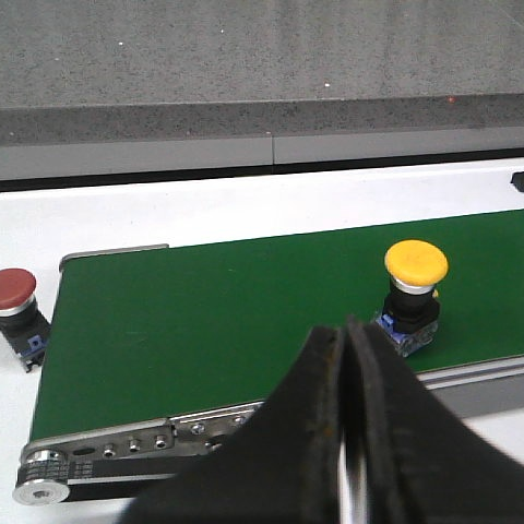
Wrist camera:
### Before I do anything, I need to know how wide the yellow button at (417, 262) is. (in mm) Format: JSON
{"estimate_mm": 36}

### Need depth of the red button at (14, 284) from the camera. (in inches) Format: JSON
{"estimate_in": 14.9}

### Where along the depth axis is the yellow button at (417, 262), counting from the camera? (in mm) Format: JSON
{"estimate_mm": 317}

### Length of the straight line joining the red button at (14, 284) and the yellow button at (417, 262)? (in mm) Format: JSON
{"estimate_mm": 282}

